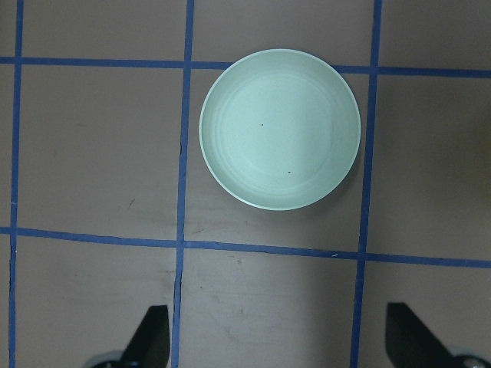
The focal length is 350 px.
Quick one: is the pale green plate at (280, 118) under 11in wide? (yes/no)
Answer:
Yes.
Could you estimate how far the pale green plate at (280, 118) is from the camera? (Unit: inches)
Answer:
About 18.1in.
